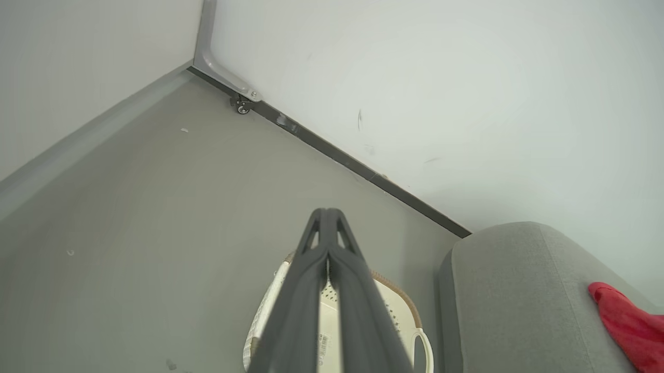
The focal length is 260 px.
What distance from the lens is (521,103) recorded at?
2.123 ft

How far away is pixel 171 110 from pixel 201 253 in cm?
41.5

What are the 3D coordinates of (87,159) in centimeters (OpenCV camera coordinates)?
(-50.5, -4.1, 50.3)

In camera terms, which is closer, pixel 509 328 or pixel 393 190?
pixel 509 328

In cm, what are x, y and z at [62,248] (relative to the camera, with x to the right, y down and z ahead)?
(-45.3, 11.5, 40.1)

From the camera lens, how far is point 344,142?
86.0 centimetres

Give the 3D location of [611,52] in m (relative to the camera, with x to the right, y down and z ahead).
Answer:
(0.622, -0.286, 0.524)

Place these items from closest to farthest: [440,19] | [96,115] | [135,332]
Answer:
[135,332] < [96,115] < [440,19]

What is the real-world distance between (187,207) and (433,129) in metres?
0.68

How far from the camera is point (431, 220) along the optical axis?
3.199 feet

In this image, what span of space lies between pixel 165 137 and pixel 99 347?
1.481 ft

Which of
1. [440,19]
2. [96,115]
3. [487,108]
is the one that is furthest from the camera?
[487,108]

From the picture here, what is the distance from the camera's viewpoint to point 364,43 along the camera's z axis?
647 mm

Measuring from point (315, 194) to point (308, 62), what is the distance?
37.6 cm

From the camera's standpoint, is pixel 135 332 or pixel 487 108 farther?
pixel 487 108

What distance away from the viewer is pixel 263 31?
26.85 inches

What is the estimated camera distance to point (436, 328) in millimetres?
681

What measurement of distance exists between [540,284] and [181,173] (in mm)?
807

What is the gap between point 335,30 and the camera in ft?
2.10

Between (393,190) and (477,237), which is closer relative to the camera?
(477,237)

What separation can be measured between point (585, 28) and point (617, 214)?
64.6cm

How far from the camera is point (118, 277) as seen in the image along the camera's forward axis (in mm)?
417

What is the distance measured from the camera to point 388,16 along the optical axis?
1.953 feet
